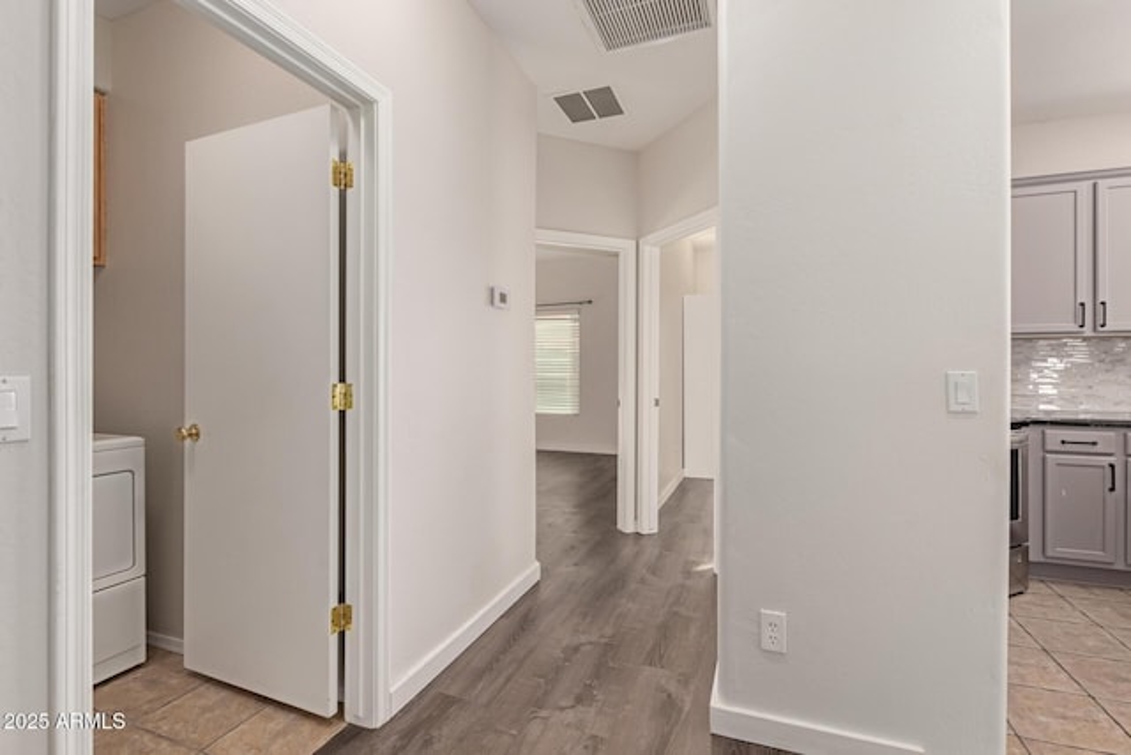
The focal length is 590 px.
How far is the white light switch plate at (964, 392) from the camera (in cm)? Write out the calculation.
Edge pixels: (962, 370), (962, 413)
Physical size ~ 12.7 cm
Size in the image = 413 - 370 = 43 px
Distance from the camera = focal length * physical size / size in the image = 590 * 12.7 / 43 = 174.3 cm
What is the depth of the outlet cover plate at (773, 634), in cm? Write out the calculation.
Edge pixels: (773, 610), (773, 653)
Physical size ~ 13.8 cm
Size in the image = 653 - 610 = 43 px
Distance from the camera = focal length * physical size / size in the image = 590 * 13.8 / 43 = 189.3 cm
